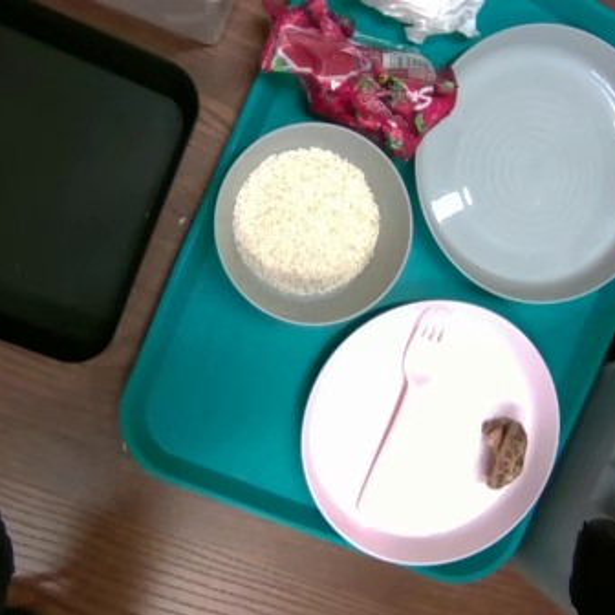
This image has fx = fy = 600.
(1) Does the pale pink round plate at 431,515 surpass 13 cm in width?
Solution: yes
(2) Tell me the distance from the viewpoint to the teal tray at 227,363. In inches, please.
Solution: approximately 15.8 in
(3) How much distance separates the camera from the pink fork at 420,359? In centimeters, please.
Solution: approximately 41.7 cm
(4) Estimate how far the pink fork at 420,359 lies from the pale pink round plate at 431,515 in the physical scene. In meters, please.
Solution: approximately 0.115 m
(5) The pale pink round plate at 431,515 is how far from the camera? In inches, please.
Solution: approximately 16.9 in
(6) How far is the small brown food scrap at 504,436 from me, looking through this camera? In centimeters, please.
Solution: approximately 42.4 cm
